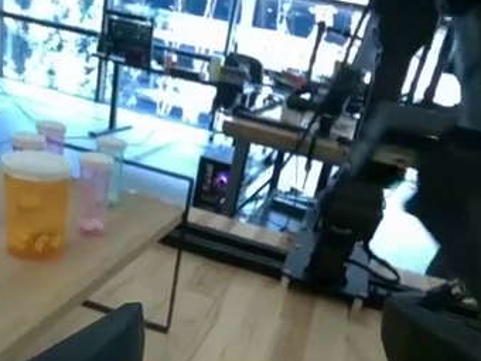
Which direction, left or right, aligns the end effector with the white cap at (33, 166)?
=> left
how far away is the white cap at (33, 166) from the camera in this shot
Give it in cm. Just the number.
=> 29.7
